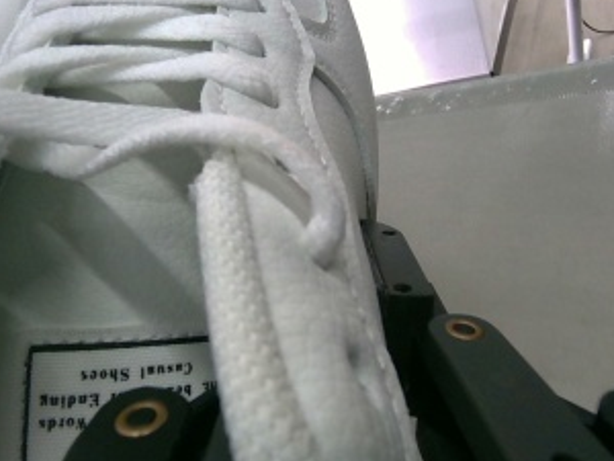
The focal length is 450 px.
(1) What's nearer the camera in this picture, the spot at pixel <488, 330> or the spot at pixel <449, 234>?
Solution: spot at pixel <488, 330>
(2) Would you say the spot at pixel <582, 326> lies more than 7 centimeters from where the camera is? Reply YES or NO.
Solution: YES
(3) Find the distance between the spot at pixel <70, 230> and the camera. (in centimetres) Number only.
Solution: 9.1
